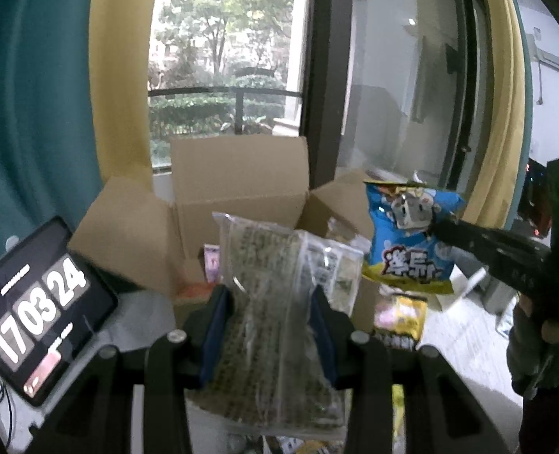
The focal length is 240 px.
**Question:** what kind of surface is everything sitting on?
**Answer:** A white or light grey tabletop.

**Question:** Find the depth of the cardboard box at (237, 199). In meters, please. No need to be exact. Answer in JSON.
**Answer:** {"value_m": 0.43}

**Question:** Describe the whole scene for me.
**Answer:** An open cardboard box sits on a light table in front of a large window with blue and yellow curtains, with packaged items in and around it. The dark gripper in the foreground has a clear plastic package in front of it, and another dark robotic gripper on the right holds up a blue and yellow bag. A dark screen with large white digits stands on the left.

